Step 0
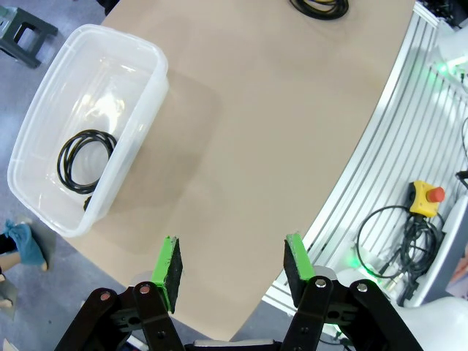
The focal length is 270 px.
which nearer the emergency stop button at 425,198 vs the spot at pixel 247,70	The spot at pixel 247,70.
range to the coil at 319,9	459 millimetres.
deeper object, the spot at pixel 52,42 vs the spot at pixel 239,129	The spot at pixel 52,42.
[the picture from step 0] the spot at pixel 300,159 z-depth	462 millimetres.
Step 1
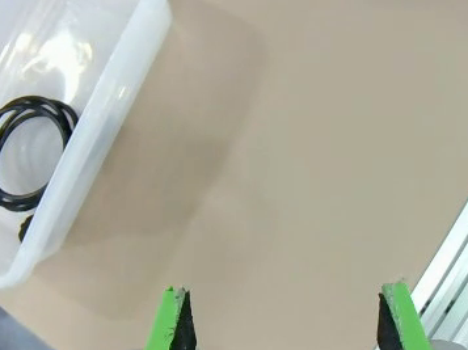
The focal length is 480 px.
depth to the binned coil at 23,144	494 millimetres.
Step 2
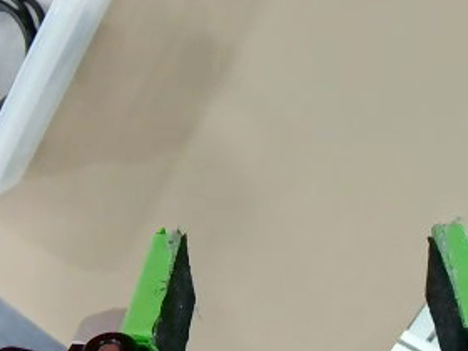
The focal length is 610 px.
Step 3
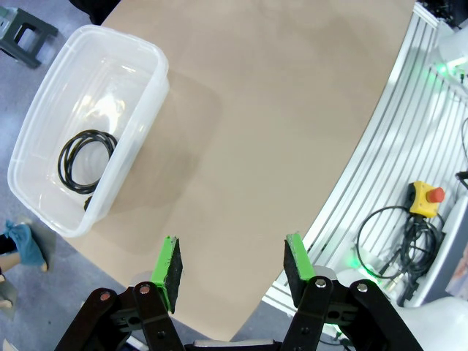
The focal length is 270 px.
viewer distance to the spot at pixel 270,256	464 millimetres.
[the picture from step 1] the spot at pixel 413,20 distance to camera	448 millimetres.
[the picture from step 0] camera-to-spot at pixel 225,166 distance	465 millimetres.
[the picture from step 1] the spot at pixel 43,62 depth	493 millimetres.
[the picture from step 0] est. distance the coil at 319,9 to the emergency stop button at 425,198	507 millimetres.
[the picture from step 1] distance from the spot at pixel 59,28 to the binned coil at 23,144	134 millimetres.
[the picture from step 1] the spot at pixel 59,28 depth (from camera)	491 millimetres.
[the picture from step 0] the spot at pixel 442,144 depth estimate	596 millimetres.
